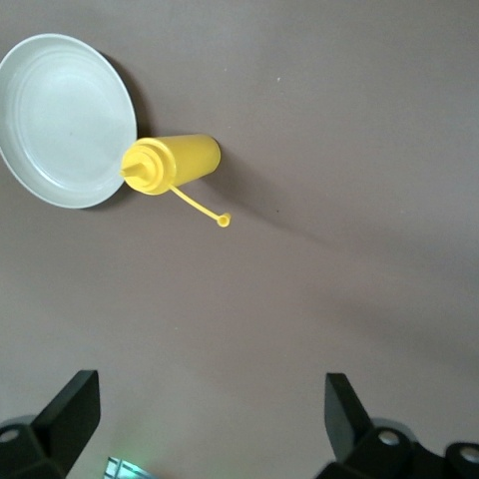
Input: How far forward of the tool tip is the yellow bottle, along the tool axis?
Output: 162 mm
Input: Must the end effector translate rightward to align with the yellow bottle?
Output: No
